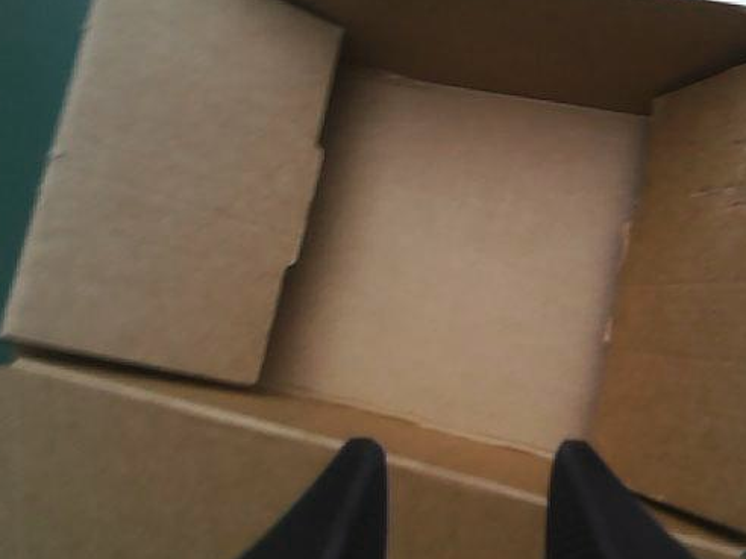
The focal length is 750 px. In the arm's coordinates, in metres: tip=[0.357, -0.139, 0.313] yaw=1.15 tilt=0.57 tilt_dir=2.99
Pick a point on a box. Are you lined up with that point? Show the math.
Box: at (472, 218)
Where the gripper would land: (542, 459)
Offset right in the image ~ -0.034 m
Offset up in the image ~ 0.115 m
Image right, in the arm's axes = (cos(yaw), sin(yaw)) = (cos(1.15), sin(1.15)) = (0.408, 0.913)
Image up, in the arm's axes = (-sin(yaw), cos(yaw)) = (-0.913, 0.408)
Move = offset right * image right + offset up * image up = -0.034 * (0.408, 0.913) + 0.115 * (-0.913, 0.408) = (-0.119, 0.016) m
New position = tip + move = (0.357, -0.139) + (-0.119, 0.016) = (0.238, -0.123) m
Length of the move = sqrt((-0.119)**2 + 0.016**2) = 0.120 m
Lined up (within 0.02 m)? 0.120 >= 0.02, so no
